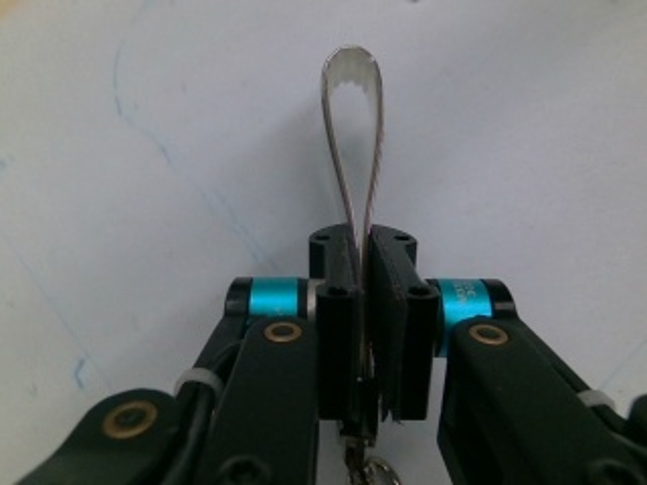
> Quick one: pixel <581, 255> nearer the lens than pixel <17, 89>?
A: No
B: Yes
B
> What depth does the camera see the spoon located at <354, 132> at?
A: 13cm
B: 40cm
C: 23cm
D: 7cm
A
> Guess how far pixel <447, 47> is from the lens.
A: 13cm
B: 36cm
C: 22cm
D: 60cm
A
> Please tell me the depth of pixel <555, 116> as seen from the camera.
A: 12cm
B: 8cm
A
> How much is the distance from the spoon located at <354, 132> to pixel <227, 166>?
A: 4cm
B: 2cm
A
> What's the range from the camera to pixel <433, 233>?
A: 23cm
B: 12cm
B
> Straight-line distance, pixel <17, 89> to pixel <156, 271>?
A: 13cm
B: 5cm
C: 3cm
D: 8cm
D
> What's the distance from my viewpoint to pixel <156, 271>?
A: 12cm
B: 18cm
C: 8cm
A
